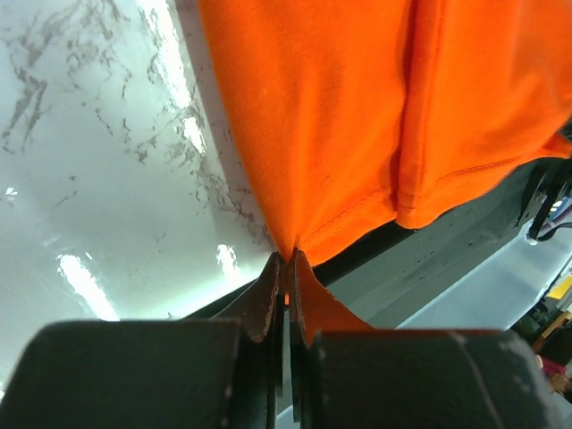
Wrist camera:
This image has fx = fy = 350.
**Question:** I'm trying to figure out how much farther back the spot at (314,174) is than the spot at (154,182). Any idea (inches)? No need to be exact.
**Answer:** 1 inch

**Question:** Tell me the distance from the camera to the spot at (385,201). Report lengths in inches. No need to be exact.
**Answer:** 7 inches

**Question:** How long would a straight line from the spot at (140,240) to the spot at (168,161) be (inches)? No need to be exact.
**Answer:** 1 inch

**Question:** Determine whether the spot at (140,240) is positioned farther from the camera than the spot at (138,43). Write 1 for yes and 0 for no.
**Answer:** 1

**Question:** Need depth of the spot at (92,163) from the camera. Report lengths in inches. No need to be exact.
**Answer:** 4 inches

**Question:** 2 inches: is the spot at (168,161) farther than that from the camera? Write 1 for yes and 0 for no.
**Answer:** 1

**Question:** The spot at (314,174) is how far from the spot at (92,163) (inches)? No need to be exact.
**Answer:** 3 inches

